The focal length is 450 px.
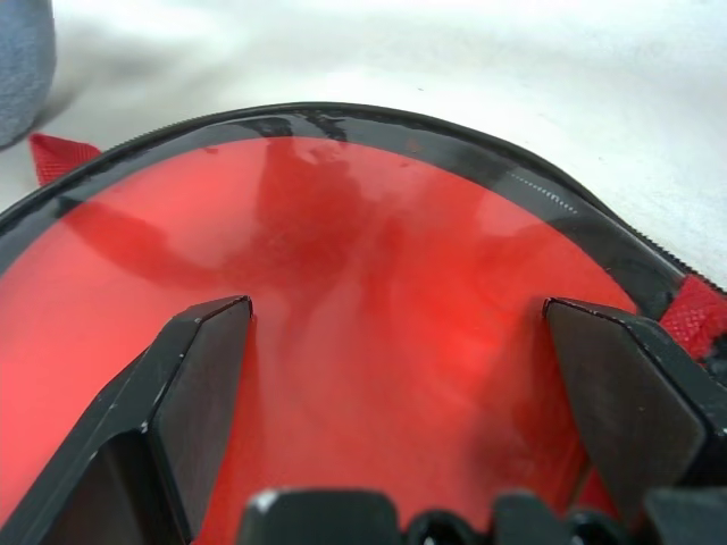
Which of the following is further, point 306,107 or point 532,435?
point 306,107

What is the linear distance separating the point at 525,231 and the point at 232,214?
0.266ft

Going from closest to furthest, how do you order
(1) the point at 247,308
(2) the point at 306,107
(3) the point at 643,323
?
(3) the point at 643,323 → (1) the point at 247,308 → (2) the point at 306,107

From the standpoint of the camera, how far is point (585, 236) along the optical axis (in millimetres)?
118

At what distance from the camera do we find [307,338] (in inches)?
4.17

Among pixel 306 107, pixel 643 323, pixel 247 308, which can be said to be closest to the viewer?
pixel 643 323

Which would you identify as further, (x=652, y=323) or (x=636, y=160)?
(x=636, y=160)

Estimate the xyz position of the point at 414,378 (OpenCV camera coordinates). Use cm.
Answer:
(1.1, 2.3, 9.9)

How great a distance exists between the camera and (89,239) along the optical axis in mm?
120

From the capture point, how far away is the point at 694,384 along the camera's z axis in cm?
6.3

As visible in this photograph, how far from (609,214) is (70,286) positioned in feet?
0.490

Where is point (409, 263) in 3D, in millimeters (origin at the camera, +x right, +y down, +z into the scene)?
(11, -2, 116)

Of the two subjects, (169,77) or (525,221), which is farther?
(169,77)

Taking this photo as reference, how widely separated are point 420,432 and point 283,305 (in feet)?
0.146

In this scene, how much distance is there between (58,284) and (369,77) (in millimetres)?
142

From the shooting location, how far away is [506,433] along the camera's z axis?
0.094 meters

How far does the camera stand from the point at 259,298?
11.3 centimetres

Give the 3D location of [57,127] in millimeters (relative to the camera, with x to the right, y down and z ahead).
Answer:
(-120, -57, 172)

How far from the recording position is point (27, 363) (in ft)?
0.332

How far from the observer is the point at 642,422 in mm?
71

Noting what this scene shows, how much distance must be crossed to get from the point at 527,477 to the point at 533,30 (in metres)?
0.204

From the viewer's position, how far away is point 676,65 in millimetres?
191

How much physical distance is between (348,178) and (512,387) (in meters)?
0.074
